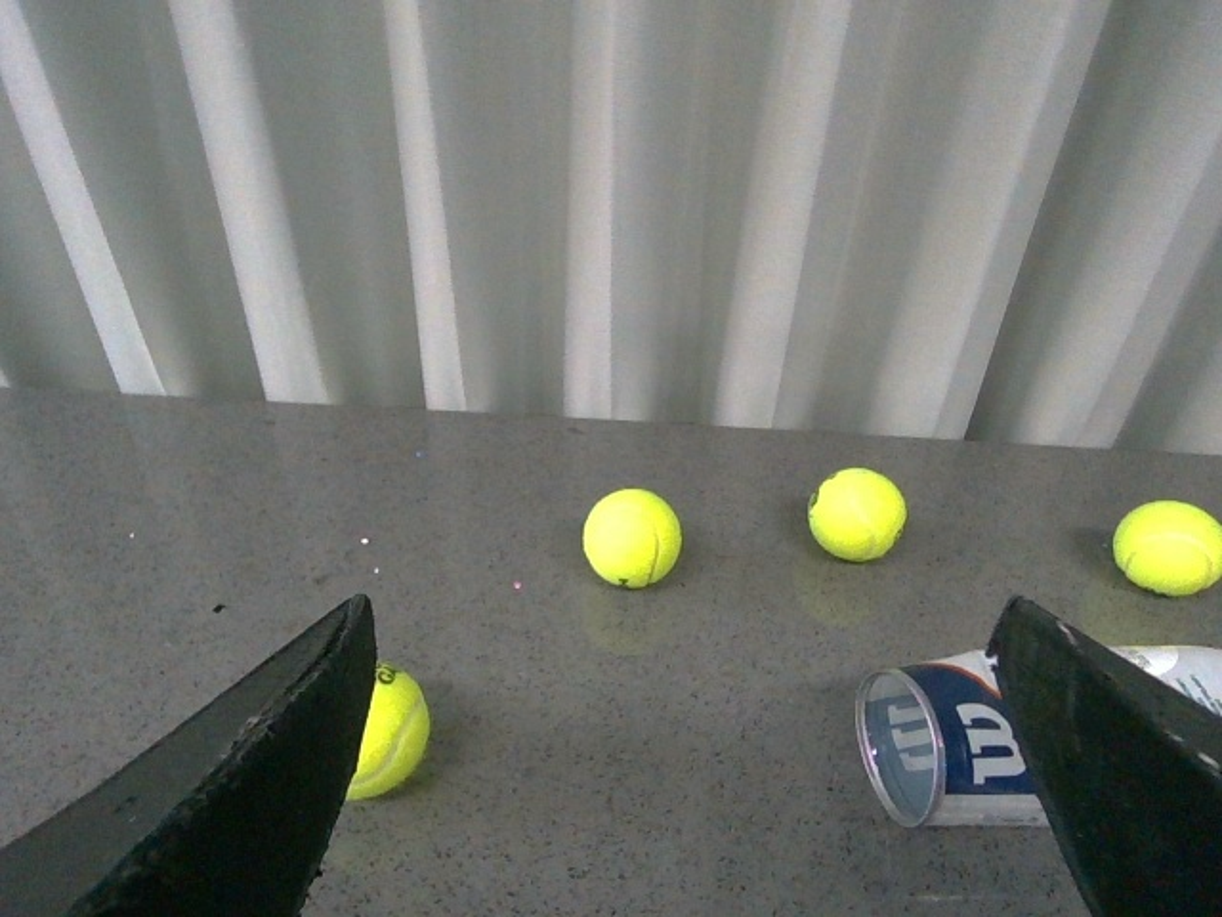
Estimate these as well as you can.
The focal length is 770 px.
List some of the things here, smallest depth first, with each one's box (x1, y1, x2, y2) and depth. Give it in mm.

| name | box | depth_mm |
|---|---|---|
| yellow tennis ball | [348, 663, 430, 800] | 366 |
| yellow tennis ball | [582, 489, 682, 588] | 503 |
| yellow tennis ball | [1113, 501, 1222, 596] | 535 |
| yellow tennis ball | [808, 468, 907, 562] | 541 |

